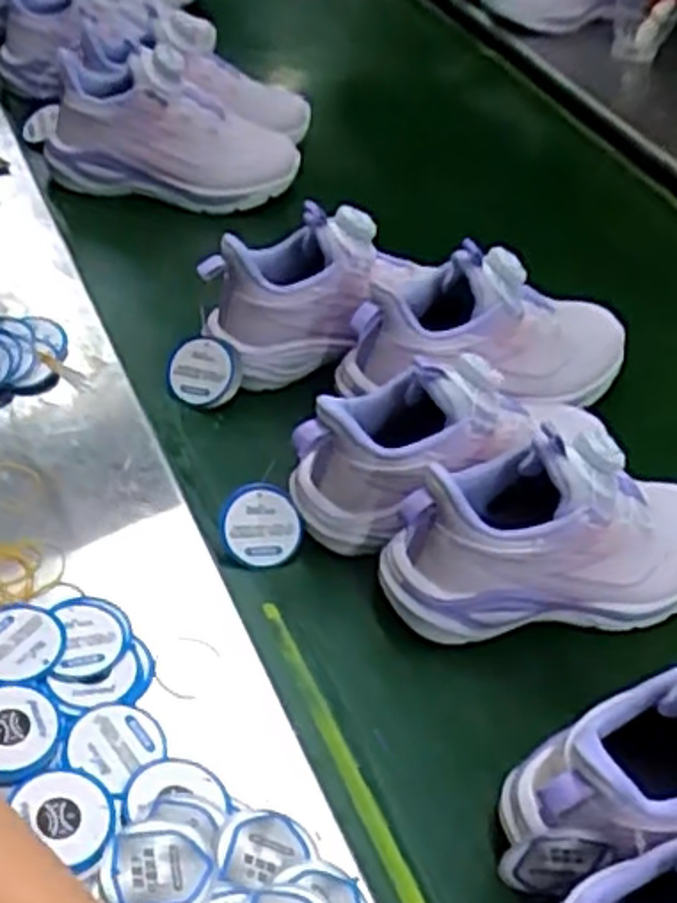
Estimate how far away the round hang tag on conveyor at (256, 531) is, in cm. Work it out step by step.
Endpoints: (261, 483), (261, 569)
True size: about 5.0 cm
Apparent size = 569 - 483 = 86 px
Focal length: about 1010 px
Depth = focal length * true size / apparent size = 1010 * 5.0 / 86 = 58.7 cm
